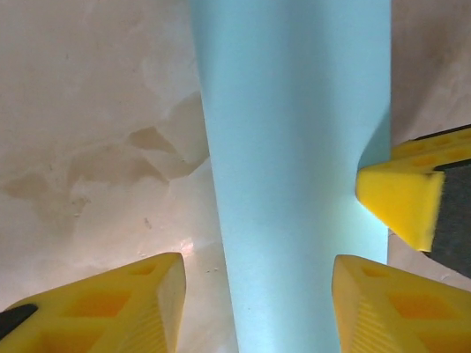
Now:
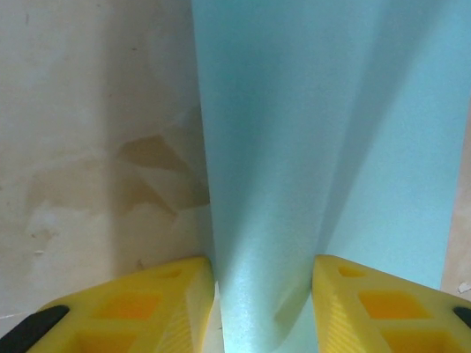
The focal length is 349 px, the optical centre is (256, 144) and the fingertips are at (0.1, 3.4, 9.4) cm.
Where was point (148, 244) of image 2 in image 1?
[151, 206]
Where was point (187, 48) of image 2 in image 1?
[166, 68]
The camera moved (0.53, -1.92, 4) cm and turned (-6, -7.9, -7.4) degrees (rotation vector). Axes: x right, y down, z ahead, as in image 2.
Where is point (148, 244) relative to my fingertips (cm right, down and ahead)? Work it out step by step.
Same point in image 1: (151, 206)
Lens distortion: small
Without the rotation = (151, 206) rotated by (6, 7.9, 7.4) degrees = (198, 157)
Parallax in y = 157 − 244 = -87 px
Pixels from centre = 157 − 144 = 13 px
Depth = (focal length × move down − pixels from centre × move ahead) ÷ parallax = (349 × (-1.92) − 13 × 4) ÷ (-87) = (-670.08 − 52) ÷ (-87) = -722.08 ÷ (-87) = 8.3 cm
Right of the camera = (x − centre x) × depth ÷ focal length = (148 − 256) × 8.3 ÷ 349 = -2.6 cm
Down from the camera = (y − centre y) × depth ÷ focal length = (244 − 144) × 8.3 ÷ 349 = 2.4 cm
Offset = (right, down, depth) − fingertips = (-2.6, 2.4, 8.3) − (0.1, 3.4, 9.4) = (-2.7, -1.0, -1.1) cm
Between the fingers? maybe
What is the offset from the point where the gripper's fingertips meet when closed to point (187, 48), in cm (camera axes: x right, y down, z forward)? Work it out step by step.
Same point in image 1: (166, 68)
Lens distortion: small
Without the rotation = (166, 68) rotated by (6, 7.9, 7.4) degrees = (227, 23)
Parallax in x = 227 − 187 = 40 px
Pixels from centre = 227 − 256 = -29 px
Depth = (focal length × move right − pixels from centre × move ahead) ÷ parallax = (349 × 0.53 − (-29) × 4) ÷ 40 = (184.97 − (-116)) ÷ 40 = 300.97 ÷ 40 = 7.5 cm
Right of the camera = (x − centre x) × depth ÷ focal length = (187 − 256) × 7.5 ÷ 349 = -1.5 cm
Down from the camera = (y − centre y) × depth ÷ focal length = (48 − 144) × 7.5 ÷ 349 = -2.1 cm
Offset = (right, down, depth) − fingertips = (-1.5, -2.1, 7.5) − (0.1, 3.4, 9.4) = (-1.6, -5.5, -1.9) cm
Between the fingers? no
